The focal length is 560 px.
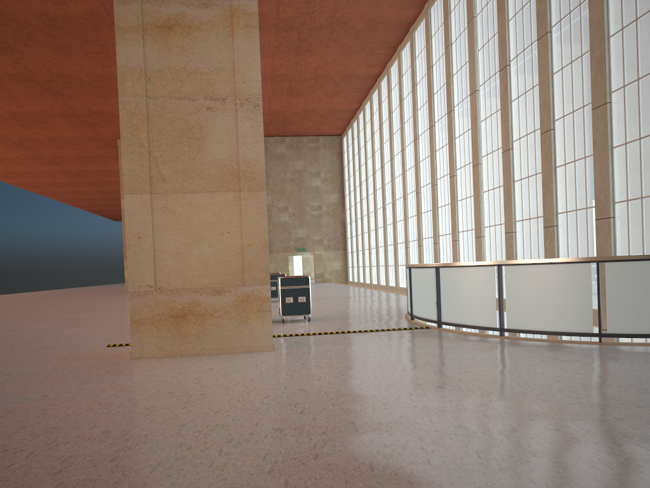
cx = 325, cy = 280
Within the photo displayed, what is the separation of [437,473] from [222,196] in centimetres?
882

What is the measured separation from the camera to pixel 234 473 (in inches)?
196

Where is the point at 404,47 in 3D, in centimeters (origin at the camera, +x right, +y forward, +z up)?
(554, 3909, 1623)

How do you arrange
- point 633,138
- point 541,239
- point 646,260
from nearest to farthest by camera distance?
point 646,260, point 633,138, point 541,239

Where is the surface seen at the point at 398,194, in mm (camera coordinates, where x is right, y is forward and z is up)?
(5597, 42517, 6511)

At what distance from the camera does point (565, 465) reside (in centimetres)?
483

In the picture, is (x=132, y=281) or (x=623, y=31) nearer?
(x=132, y=281)

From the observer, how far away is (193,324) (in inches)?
479

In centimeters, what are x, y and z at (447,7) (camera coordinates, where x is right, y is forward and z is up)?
(658, 3027, 1469)

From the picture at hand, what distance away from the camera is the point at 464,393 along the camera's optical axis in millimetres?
7610

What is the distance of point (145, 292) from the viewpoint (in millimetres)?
12036

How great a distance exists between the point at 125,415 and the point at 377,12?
110 feet

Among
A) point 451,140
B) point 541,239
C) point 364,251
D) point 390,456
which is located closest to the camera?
point 390,456

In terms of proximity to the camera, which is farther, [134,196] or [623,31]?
[623,31]

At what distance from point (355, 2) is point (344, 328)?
969 inches

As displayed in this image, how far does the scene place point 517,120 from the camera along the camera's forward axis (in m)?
23.2

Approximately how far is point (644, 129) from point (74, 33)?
111 feet

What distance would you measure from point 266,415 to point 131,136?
7.71 meters

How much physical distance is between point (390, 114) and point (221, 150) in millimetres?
33464

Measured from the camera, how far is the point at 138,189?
11980 mm

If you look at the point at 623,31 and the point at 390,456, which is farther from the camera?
the point at 623,31

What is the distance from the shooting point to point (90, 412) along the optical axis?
7.48 metres

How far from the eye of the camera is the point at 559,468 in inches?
187
